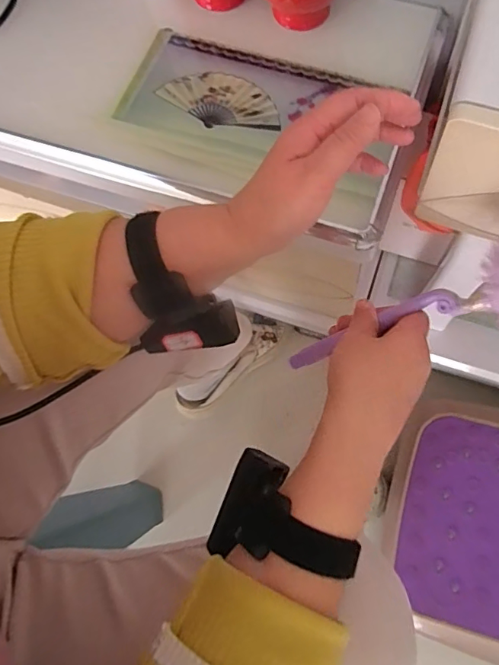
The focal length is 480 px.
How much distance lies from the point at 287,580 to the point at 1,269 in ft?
0.820

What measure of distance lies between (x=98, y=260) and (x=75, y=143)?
26.5 cm

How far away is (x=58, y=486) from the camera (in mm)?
497

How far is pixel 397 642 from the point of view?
0.363 meters

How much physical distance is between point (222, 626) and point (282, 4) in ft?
1.815

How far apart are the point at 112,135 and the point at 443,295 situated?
39.0 cm

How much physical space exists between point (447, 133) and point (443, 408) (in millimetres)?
539

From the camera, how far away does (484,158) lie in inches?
11.63

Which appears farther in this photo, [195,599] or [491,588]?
[491,588]

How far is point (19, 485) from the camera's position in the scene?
19.05 inches

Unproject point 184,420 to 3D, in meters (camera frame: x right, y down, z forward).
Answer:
(-0.101, 0.147, 0.911)

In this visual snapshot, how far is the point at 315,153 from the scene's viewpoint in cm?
28.6

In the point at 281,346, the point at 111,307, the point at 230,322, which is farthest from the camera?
the point at 281,346

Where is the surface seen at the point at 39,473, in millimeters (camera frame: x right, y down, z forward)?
(-179, 120, 487)

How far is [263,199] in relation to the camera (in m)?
0.299

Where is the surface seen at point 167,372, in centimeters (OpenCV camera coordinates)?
(-7.1, 3.3, 48.7)

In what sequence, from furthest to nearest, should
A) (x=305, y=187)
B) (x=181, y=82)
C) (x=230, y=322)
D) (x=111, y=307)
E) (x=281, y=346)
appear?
(x=281, y=346)
(x=181, y=82)
(x=230, y=322)
(x=111, y=307)
(x=305, y=187)

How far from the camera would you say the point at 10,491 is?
48.2 centimetres

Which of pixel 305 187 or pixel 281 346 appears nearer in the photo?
pixel 305 187

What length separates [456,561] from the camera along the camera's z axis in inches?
26.53

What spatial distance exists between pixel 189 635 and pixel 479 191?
1.087 feet

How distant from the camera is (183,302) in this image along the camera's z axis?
1.152 feet

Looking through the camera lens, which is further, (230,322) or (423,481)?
(423,481)
